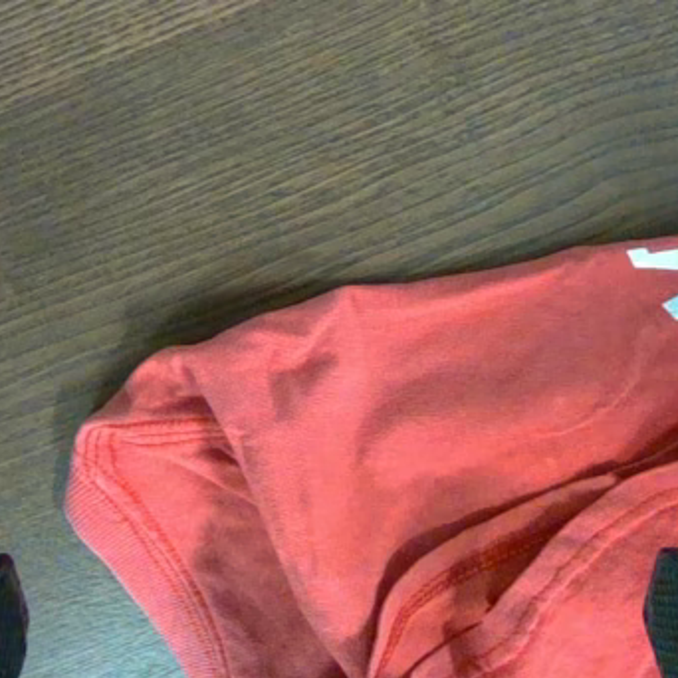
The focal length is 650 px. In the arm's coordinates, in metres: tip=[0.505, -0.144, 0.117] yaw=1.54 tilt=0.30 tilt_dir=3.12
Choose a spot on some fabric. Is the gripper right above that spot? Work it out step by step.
Fabric: pixel (389, 478)
Going straight down, the gripper lands at: (337, 419)
Offset right in the image ≈ 0.018 m
Offset up in the image ≈ -0.020 m
Image right, in the arm's axes = (cos(yaw), sin(yaw)) = (cos(1.54), sin(1.54)) = (0.031, 1.000)
Image up, in the arm's axes = (-sin(yaw), cos(yaw)) = (-1.000, 0.031)
Move = offset right × image right + offset up × image up = 0.018 × (0.031, 1.000) + (-0.020) × (-1.000, 0.031) = (0.021, 0.017) m
Target = tip + move = (0.505, -0.144) + (0.021, 0.017) = (0.526, -0.127) m
Distance to move = √(0.021² + 0.017²) = 0.027 m
Lined up (within 0.02 m)? 0.027 ≥ 0.02, so no
